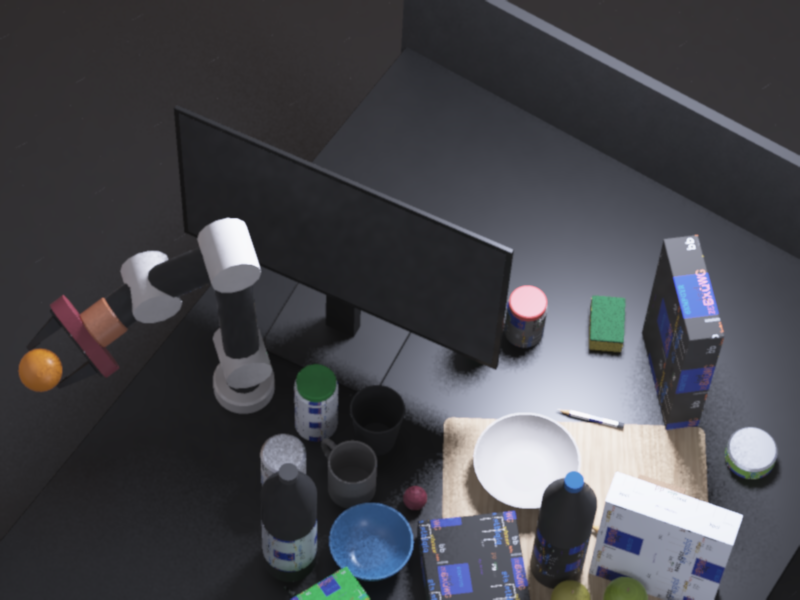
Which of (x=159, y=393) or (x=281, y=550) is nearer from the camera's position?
(x=281, y=550)

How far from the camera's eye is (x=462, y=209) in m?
4.275

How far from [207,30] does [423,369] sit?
1.511 meters

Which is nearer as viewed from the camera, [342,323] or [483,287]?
[483,287]

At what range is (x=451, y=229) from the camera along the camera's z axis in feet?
12.046

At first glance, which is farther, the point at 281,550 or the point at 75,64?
the point at 75,64

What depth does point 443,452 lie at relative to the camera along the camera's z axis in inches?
158.29

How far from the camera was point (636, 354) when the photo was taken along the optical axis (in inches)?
162.64

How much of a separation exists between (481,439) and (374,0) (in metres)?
1.693

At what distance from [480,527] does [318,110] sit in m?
1.593

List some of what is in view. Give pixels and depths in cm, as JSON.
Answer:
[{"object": "bottle", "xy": [563, 530], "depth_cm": 370.9}, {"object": "ball", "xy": [415, 498], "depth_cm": 393.3}]

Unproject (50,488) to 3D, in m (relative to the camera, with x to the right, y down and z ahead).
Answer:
(-0.582, 0.314, 3.963)

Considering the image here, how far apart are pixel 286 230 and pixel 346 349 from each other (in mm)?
296

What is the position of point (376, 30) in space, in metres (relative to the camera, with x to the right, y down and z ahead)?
(-0.053, -0.606, 5.356)

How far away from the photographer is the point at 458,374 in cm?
409.9

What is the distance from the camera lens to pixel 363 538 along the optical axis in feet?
12.890

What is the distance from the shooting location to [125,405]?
4048 mm

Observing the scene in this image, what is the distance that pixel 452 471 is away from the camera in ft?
13.131
